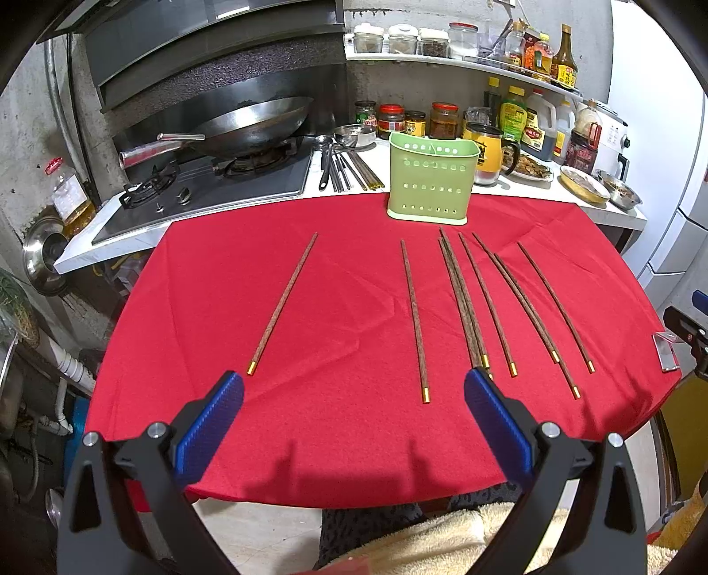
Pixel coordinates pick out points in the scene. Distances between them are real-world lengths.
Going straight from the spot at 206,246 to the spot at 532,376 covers 53.1 centimetres.
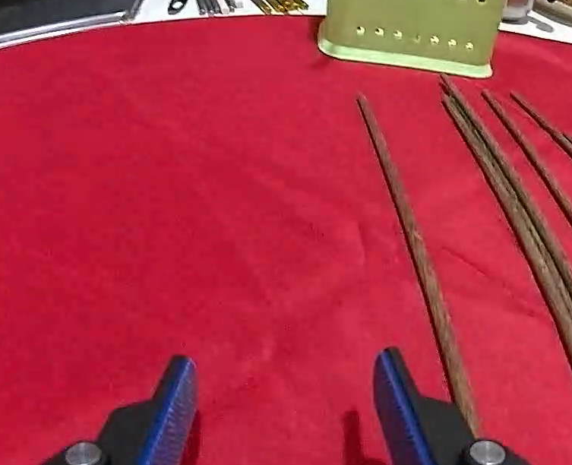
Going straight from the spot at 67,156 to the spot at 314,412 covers 19.3 centimetres.
